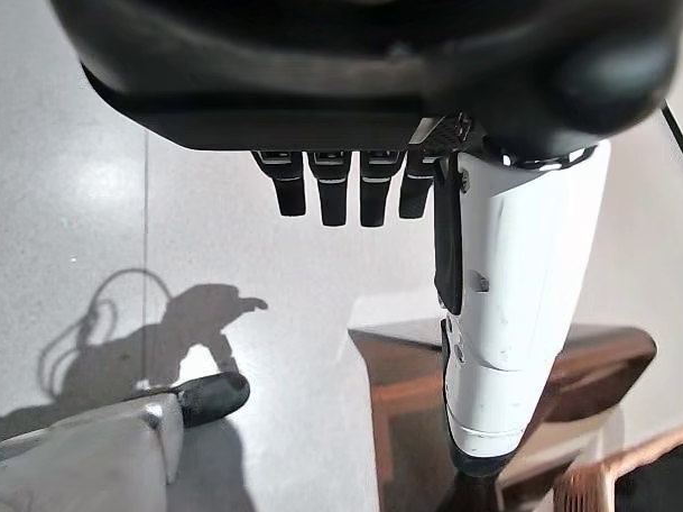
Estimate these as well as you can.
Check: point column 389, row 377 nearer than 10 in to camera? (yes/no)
No
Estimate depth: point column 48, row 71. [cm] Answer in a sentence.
The camera is separated from point column 48, row 71 by 57.9 cm.
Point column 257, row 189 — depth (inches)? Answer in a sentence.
The camera sees point column 257, row 189 at a depth of 24.9 in.
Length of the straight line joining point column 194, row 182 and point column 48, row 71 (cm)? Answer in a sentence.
The actual distance between point column 194, row 182 and point column 48, row 71 is close to 27.7 cm.
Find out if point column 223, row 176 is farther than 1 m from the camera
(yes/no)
No
